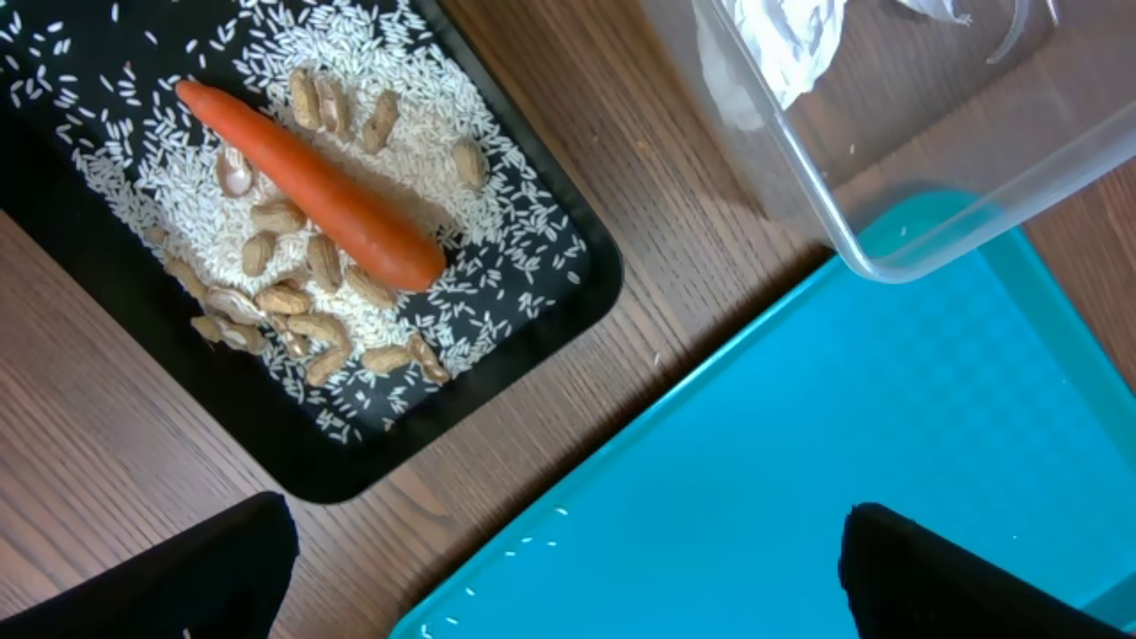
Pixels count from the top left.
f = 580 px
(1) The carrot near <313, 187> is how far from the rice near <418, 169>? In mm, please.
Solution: 46 mm
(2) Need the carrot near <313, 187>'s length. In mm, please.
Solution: 124 mm
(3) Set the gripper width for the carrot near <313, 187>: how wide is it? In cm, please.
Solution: 2.5 cm
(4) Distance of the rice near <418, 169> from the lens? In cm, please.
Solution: 26.3 cm
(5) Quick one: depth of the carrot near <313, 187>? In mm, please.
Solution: 245 mm
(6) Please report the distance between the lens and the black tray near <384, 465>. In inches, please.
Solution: 11.2 in
